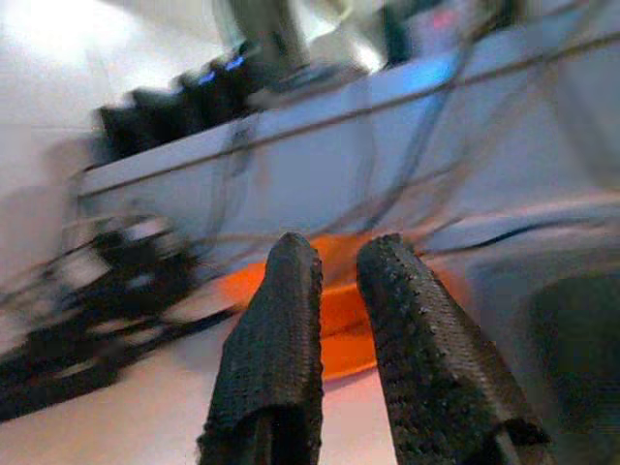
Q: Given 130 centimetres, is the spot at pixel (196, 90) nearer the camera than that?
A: Yep.
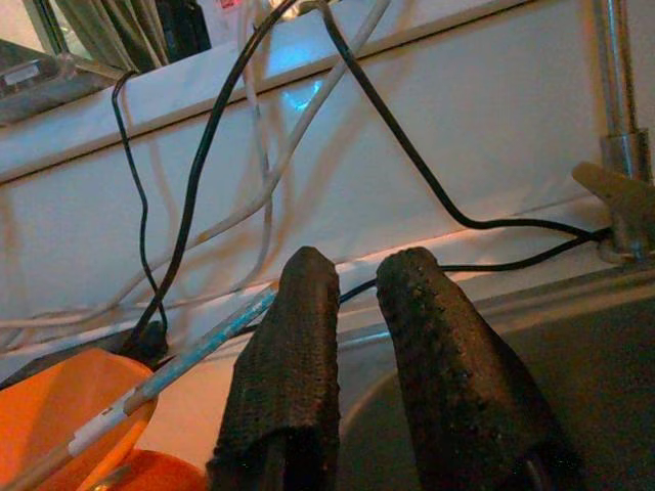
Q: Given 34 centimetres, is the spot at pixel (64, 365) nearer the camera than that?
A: Yep.
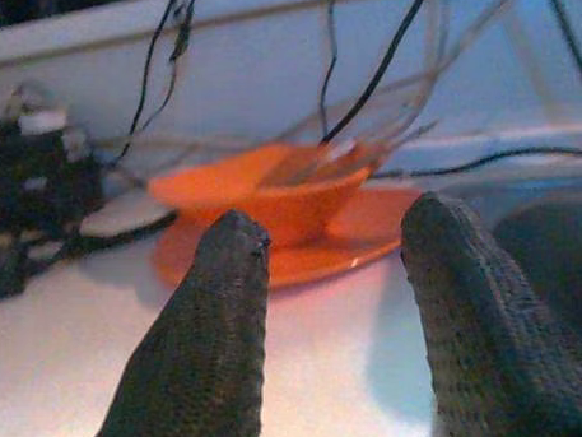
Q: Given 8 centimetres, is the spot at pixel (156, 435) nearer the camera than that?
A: Yep.
